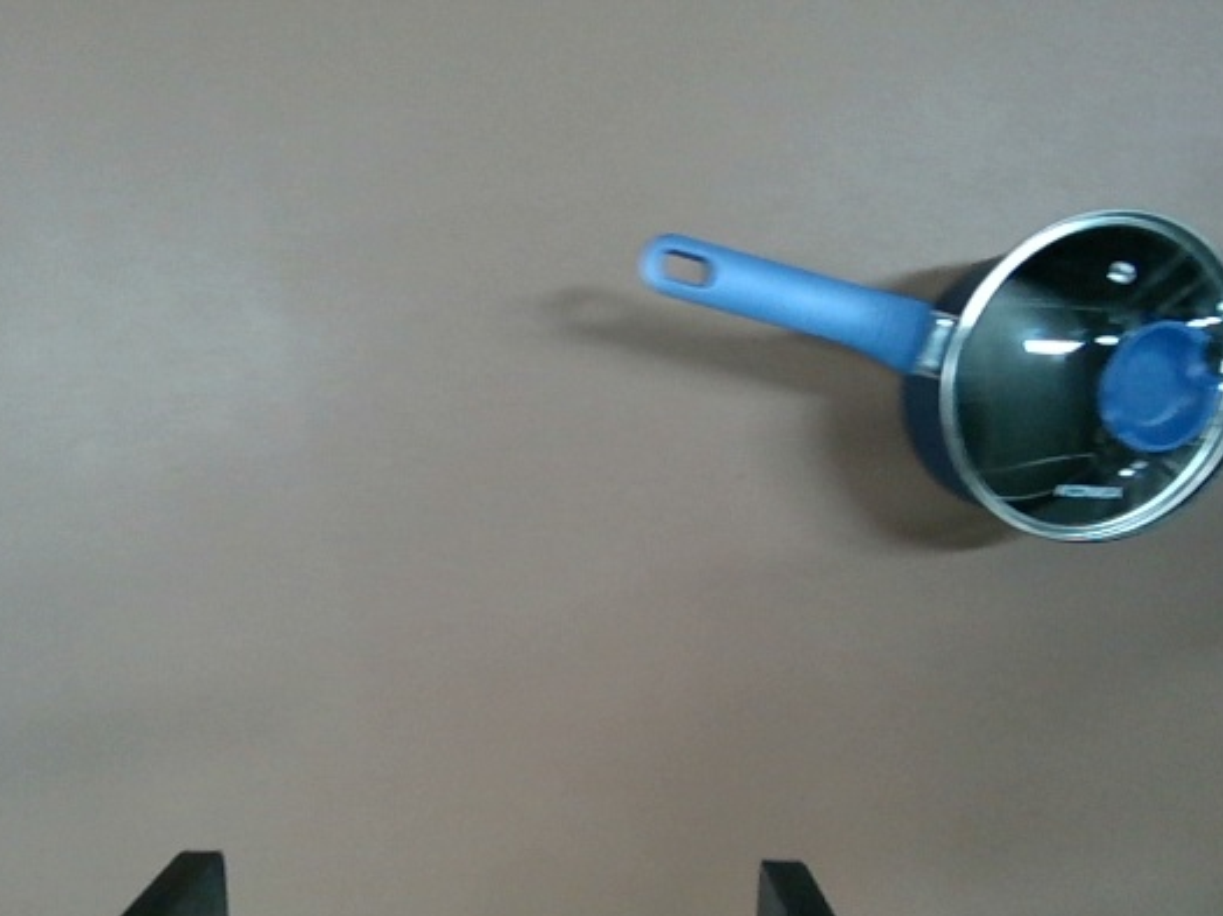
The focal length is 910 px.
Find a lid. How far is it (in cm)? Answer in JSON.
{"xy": [1110, 371], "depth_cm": 43.2}
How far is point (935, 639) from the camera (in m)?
0.60
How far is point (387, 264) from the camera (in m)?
0.54
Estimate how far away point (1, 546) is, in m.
0.58
